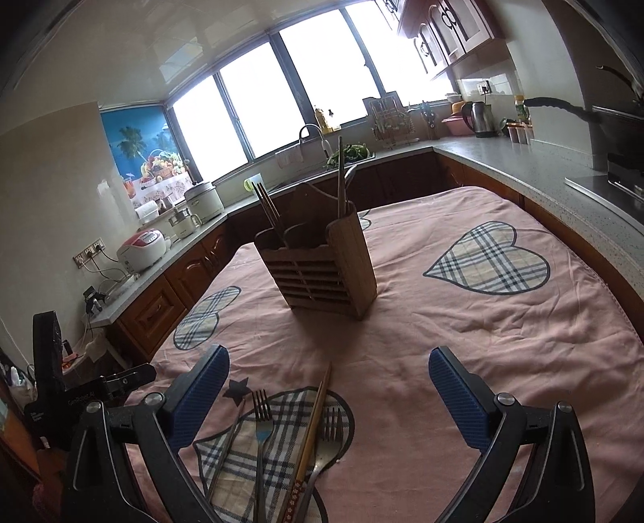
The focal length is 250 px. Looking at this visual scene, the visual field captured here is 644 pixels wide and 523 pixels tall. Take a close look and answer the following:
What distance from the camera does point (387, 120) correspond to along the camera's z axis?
144.9cm

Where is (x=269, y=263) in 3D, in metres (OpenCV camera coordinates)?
(-0.089, -0.020, 0.376)

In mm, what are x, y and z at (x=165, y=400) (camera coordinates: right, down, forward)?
(-58, 45, 67)

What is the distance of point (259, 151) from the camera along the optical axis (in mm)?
2091

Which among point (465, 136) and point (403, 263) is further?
point (465, 136)

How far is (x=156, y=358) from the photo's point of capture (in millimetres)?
416

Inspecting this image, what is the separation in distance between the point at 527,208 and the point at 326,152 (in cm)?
156.7

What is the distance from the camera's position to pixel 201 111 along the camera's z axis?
188.2cm

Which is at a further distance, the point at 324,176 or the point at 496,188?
the point at 324,176

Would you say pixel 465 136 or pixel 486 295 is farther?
pixel 465 136

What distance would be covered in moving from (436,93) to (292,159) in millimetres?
1370

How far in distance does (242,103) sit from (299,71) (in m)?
0.614

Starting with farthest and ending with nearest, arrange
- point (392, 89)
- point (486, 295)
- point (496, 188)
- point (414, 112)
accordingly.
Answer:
point (392, 89) → point (414, 112) → point (496, 188) → point (486, 295)

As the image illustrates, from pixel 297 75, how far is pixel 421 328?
90.49 inches

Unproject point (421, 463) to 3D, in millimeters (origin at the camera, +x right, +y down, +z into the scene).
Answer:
(78, 155, 150)

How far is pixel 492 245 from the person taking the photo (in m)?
0.340

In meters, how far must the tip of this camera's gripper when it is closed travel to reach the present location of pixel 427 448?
0.141

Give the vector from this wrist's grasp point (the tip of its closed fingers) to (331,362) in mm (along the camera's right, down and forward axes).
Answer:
(5, 67, 156)

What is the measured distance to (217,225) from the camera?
1536 mm

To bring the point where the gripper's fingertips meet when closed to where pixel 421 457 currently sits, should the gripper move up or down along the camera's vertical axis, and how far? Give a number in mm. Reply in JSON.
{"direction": "down", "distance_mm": 115}

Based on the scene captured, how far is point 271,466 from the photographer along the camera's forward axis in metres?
0.189

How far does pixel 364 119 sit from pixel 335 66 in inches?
22.78

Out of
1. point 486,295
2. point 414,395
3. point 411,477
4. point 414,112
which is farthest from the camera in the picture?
point 414,112

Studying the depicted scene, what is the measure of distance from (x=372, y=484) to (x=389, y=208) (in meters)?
0.635

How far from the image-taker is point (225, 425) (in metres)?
0.250

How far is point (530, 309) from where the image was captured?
0.215 meters

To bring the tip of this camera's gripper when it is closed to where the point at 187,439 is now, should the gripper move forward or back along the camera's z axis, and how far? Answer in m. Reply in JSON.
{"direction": "back", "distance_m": 0.063}
